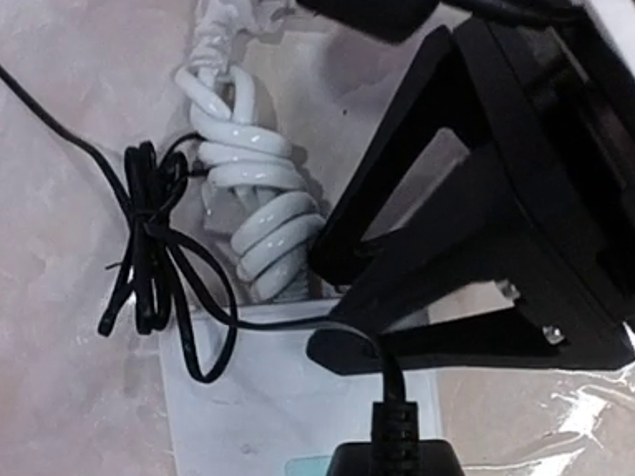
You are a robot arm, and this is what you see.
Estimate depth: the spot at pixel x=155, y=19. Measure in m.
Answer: 0.207 meters
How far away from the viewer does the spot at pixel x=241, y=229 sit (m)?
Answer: 0.171 meters
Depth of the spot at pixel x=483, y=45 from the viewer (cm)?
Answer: 11.6 centimeters
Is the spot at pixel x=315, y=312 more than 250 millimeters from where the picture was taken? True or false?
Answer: False
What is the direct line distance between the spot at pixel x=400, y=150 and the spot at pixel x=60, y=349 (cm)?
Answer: 13.7 centimeters
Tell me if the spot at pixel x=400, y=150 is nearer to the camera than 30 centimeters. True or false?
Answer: True
